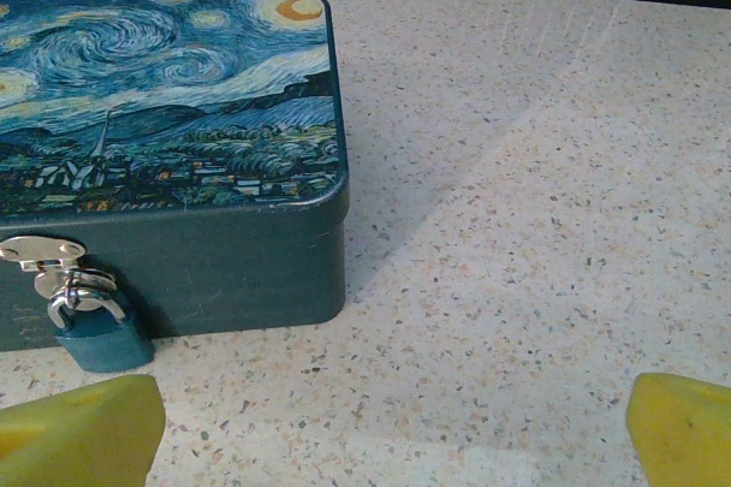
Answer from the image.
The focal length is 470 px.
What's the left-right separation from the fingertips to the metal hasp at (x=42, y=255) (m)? Probably 0.098 m left.
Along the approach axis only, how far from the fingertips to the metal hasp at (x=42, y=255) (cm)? About 4.4 cm.
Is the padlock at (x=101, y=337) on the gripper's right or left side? My answer: left.
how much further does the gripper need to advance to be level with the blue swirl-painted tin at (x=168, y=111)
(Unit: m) That'd be 0.084 m.
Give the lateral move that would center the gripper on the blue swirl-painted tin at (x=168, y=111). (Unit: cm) That's 7.3 cm left.
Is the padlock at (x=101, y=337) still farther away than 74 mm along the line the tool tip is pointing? No.
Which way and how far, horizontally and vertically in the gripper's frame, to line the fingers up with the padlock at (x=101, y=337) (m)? Go 0.097 m left and 0.031 m down.
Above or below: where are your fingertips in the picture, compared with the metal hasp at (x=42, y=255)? The fingertips appear below the metal hasp at (x=42, y=255) in the picture.
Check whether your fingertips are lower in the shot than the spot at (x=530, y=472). No.
